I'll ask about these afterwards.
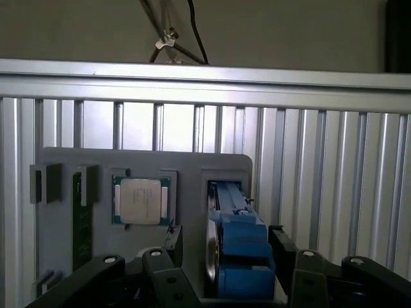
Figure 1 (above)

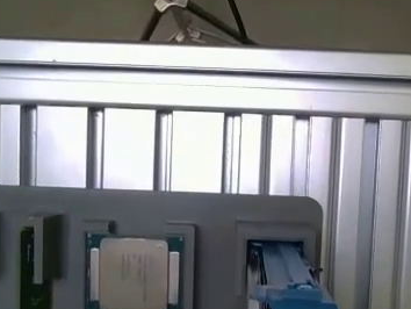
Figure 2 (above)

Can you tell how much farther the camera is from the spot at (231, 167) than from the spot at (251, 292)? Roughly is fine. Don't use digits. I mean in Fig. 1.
fifteen centimetres
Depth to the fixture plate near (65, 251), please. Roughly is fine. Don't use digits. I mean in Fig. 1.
twenty-five centimetres
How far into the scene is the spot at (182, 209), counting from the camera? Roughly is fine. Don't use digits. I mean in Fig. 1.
twenty-four centimetres
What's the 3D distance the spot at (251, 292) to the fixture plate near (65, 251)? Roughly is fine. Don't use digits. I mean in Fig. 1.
twenty-two centimetres
